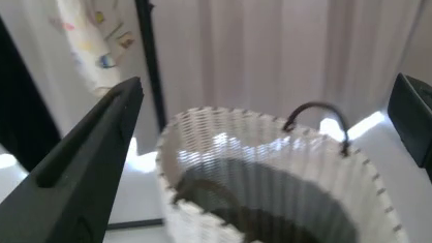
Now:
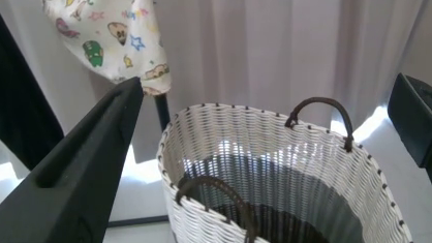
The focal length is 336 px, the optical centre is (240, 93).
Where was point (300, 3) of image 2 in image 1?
[298, 8]
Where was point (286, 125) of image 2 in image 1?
[284, 130]
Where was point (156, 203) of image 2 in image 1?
[153, 206]
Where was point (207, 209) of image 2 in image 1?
[204, 212]
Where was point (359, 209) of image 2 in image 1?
[355, 214]
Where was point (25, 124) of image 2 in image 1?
[22, 126]
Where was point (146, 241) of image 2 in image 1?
out of view
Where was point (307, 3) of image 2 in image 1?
[306, 8]
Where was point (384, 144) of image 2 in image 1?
[382, 149]
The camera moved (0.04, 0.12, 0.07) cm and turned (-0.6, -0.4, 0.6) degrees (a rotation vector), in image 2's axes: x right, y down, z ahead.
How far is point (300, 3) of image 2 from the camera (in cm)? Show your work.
Match in image 1: (298, 8)
Lens distortion: small
With the camera's turn undone = (298, 8) rotated by (0.6, 0.4, -0.6) degrees = (300, 4)
Disparity in y = 4 - 3 = 1 px, too small to triangulate
Depth by eye ≈ 114.5 cm
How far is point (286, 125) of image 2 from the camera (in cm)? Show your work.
Match in image 1: (284, 130)
Lens distortion: small
With the camera's turn undone = (284, 130) rotated by (0.6, 0.4, -0.6) degrees = (287, 126)
Disparity in x = 287 - 286 = 1 px, too small to triangulate
Depth by eye ≈ 70.8 cm
